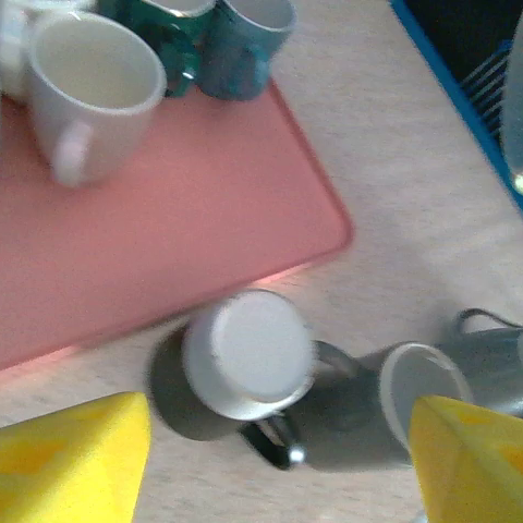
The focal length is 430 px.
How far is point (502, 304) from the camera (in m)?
0.541
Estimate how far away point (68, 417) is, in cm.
7.6
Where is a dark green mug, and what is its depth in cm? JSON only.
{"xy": [171, 26], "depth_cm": 31.1}
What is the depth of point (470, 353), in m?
0.386
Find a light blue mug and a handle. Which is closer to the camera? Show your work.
Light blue mug: pixel (248, 29), depth ≈ 36.1 cm
Handle: pixel (72, 147), depth ≈ 24.8 cm
Depths: 24.8 < 36.1
Closer to the camera: handle
